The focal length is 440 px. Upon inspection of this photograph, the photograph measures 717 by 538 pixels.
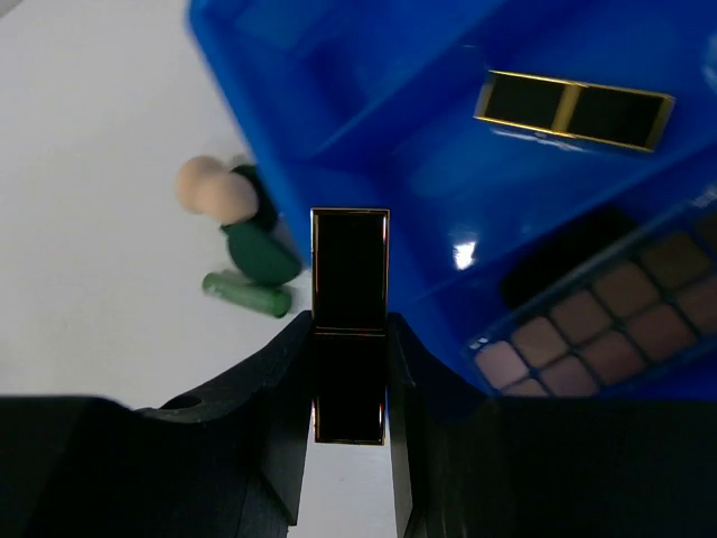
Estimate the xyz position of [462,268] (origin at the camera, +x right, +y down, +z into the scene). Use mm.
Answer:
(51, 1, 240)

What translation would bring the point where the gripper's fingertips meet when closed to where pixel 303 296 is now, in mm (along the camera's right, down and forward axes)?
(-38, 1, 144)

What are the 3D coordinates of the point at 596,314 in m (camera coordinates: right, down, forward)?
(0.098, 0.021, 0.187)

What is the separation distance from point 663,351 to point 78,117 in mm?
461

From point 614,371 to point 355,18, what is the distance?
23.0 centimetres

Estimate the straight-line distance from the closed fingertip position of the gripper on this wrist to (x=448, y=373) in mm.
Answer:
62

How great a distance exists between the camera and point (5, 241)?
0.46 metres

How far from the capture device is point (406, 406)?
7.4 centimetres

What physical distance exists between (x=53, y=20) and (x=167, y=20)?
148 millimetres

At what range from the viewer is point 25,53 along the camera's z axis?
16.18 inches

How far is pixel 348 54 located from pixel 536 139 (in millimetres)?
121

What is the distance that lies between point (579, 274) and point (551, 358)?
0.04 m

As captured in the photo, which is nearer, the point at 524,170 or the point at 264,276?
the point at 524,170

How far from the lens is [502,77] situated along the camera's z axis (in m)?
0.21

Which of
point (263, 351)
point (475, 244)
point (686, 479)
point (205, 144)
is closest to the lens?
point (686, 479)

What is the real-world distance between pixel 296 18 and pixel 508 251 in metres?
0.17

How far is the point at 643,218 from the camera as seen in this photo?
197 mm

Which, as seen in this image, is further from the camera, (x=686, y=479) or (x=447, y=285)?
(x=447, y=285)

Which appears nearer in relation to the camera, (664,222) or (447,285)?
(664,222)

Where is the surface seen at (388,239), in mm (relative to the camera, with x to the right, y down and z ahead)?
(6, -8, 127)

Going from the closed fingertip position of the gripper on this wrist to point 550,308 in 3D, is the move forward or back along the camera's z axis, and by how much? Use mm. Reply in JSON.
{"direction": "forward", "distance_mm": 47}

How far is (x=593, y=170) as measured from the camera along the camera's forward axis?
205 millimetres

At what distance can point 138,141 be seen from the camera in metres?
0.35

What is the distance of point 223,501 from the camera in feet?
0.20

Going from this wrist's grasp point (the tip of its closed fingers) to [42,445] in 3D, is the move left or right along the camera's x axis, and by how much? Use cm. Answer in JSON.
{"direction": "left", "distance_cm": 1.8}

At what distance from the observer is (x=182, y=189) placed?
277 millimetres

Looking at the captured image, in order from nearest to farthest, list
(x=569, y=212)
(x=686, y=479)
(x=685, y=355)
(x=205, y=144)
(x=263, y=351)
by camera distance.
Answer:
(x=686, y=479) < (x=263, y=351) < (x=685, y=355) < (x=569, y=212) < (x=205, y=144)
